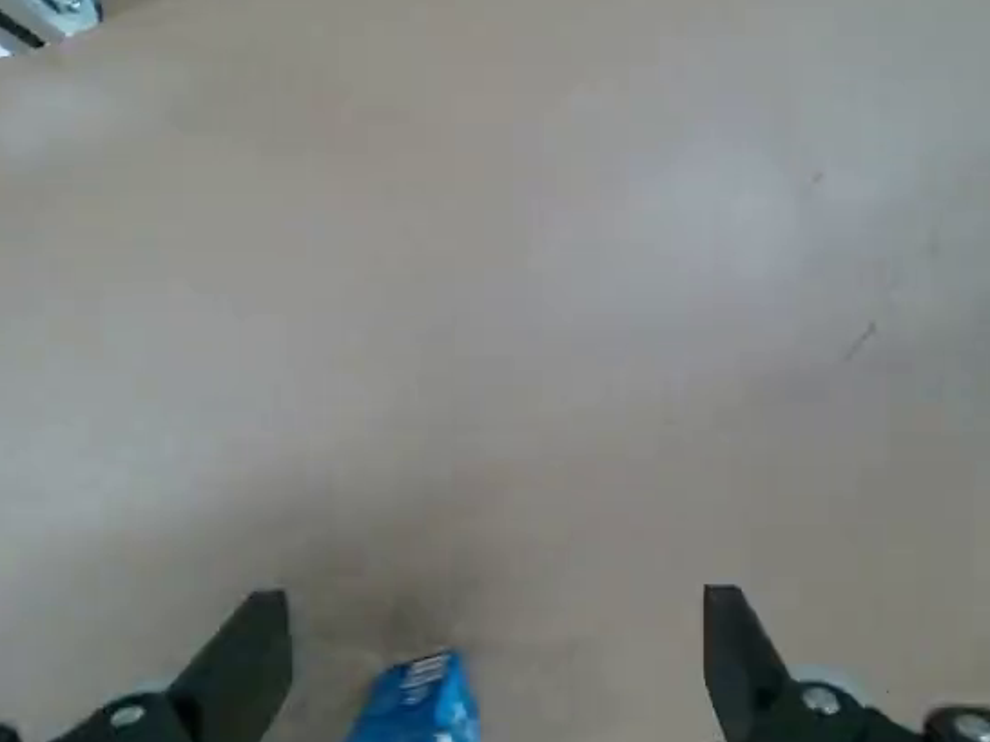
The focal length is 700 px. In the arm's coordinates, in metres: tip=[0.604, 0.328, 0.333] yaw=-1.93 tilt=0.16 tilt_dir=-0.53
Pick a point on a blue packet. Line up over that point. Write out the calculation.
Blue packet: at (412, 728)
Going straight down, the gripper lands at: (518, 449)
Offset right in the picture ≈ -0.057 m
Offset up in the picture ≈ -0.141 m
Picture right, in the arm's axes = (cos(yaw), sin(yaw)) = (cos(-1.93), sin(-1.93)) = (-0.352, -0.936)
Picture up, in the arm's axes = (-sin(yaw), cos(yaw)) = (0.936, -0.352)
Move = offset right × picture right + offset up × picture up = -0.057 × (-0.352, -0.936) + (-0.141) × (0.936, -0.352) = (-0.112, 0.103) m
New position = tip + move = (0.604, 0.328) + (-0.112, 0.103) = (0.492, 0.431) m
Length of the move = √((-0.112)² + 0.103²) = 0.152 m
Lined up before moving (within 0.02 m)? 0.152 ≥ 0.02, so no
